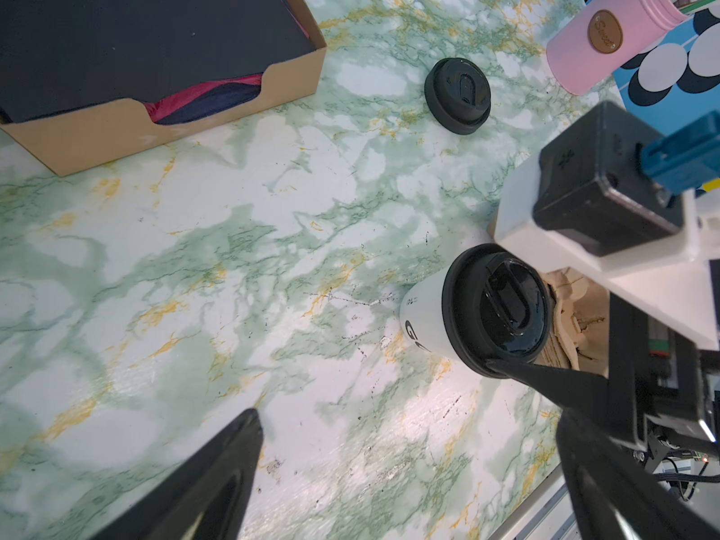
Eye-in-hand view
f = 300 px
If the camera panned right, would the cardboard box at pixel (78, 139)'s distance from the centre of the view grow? yes
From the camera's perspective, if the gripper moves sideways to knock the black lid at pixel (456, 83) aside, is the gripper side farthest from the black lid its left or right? left
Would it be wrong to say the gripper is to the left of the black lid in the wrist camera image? no
